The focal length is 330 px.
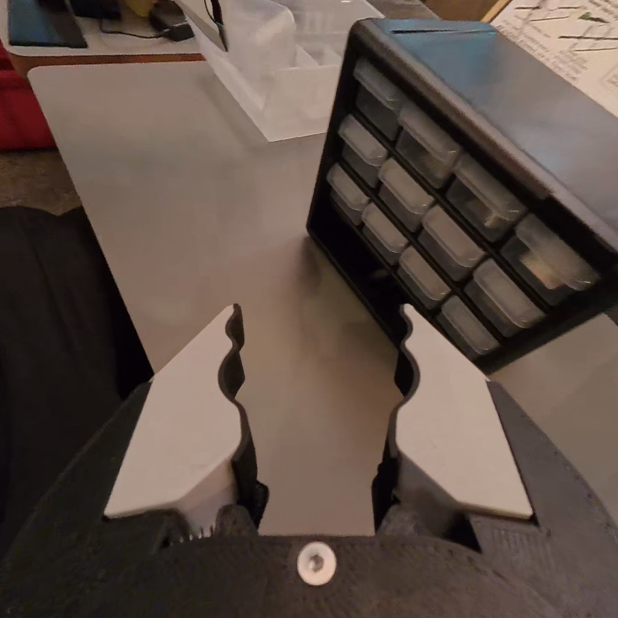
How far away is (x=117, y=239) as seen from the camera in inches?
14.83

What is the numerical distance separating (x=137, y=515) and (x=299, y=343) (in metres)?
0.291

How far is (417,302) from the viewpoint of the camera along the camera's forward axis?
0.320m

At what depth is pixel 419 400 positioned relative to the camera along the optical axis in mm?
81

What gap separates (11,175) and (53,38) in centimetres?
100.7

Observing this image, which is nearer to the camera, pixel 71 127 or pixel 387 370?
pixel 387 370

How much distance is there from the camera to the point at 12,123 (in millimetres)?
1250

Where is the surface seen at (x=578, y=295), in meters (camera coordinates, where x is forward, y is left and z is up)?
(0.193, -0.164, 0.007)

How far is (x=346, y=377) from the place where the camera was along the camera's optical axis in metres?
0.334

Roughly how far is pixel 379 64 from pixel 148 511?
0.982 feet

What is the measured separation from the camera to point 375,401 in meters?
0.326

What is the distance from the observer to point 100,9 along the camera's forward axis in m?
0.596

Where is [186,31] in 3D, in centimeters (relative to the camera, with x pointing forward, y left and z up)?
(61.9, 20.8, 47.0)

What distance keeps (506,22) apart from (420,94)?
0.299 metres

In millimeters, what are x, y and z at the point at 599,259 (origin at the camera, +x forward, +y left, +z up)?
(174, -158, 25)

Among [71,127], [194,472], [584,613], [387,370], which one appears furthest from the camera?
[71,127]

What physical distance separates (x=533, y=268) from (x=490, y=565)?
0.220m

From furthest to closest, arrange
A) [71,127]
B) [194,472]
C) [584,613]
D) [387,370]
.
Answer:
[71,127]
[387,370]
[194,472]
[584,613]

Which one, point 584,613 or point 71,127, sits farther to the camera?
point 71,127

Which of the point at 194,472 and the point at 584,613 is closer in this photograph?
the point at 584,613

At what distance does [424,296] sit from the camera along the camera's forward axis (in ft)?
1.028

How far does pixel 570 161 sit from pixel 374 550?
257 mm

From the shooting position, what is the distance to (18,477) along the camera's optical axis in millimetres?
241
